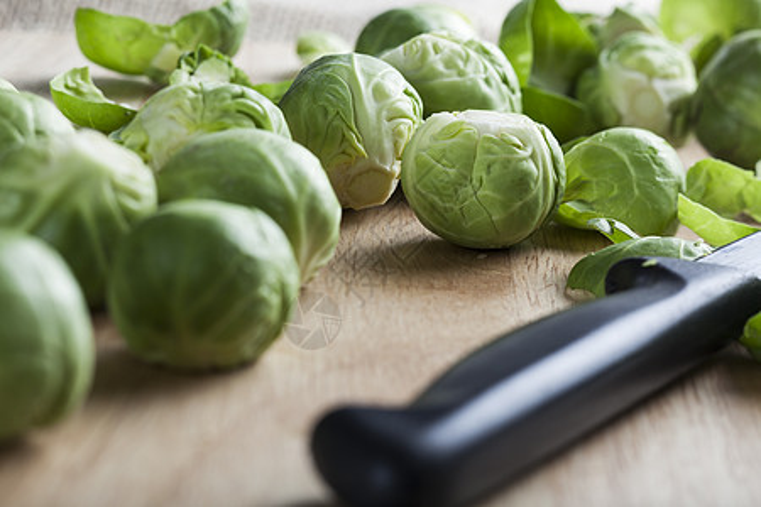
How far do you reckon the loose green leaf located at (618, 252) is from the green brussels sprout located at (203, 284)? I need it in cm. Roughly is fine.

10 cm

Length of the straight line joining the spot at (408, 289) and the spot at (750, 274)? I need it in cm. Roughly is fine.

7 cm

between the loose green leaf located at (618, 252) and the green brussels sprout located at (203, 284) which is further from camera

The loose green leaf

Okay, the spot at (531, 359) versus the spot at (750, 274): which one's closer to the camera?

The spot at (531, 359)

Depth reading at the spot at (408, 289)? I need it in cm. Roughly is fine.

33 cm

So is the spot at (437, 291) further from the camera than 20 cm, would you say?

Yes

